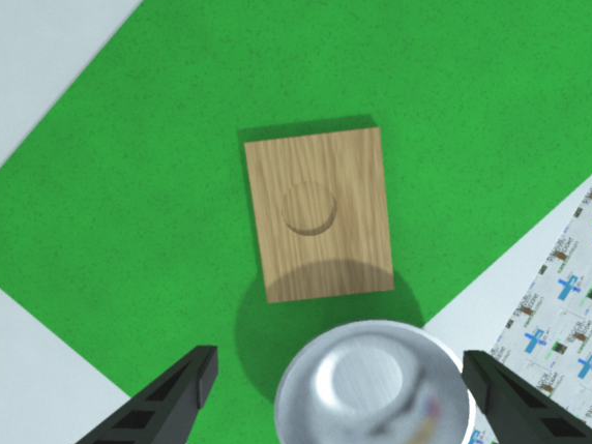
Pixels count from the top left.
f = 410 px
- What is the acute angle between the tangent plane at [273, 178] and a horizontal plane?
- 0°.
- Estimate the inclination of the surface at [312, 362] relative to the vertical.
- 47°.
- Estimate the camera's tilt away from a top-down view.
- 12°.
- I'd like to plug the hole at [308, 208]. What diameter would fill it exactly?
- 0.039 metres.
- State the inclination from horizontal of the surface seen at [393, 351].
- 5°.
